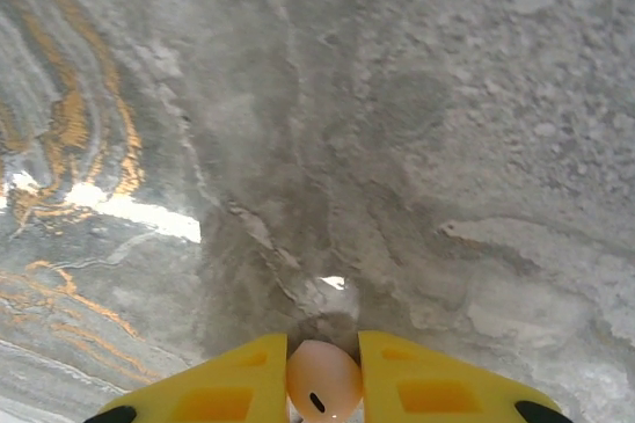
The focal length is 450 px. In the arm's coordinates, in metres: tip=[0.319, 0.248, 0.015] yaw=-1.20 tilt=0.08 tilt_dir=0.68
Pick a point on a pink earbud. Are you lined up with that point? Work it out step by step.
Pink earbud: at (320, 386)
Where the gripper would land: (324, 354)
Gap right in the picture ≈ -0.001 m
Gap up in the picture ≈ -0.002 m
Picture right, in the arm's axes = (cos(yaw), sin(yaw)) = (cos(-1.20), sin(-1.20)) = (0.362, -0.932)
Picture up, in the arm's axes = (-sin(yaw), cos(yaw)) = (0.932, 0.362)
Move = gap right × picture right + gap up × picture up = -0.001 × (0.362, -0.932) + (-0.002) × (0.932, 0.362) = (-0.002, 0.000) m
New position = tip + move = (0.319, 0.248) + (-0.002, 0.000) = (0.317, 0.248) m
Distance to move = √((-0.002)² + 0.000²) = 0.002 m
Lined up (within 0.02 m)? 0.002 < 0.02, so yes
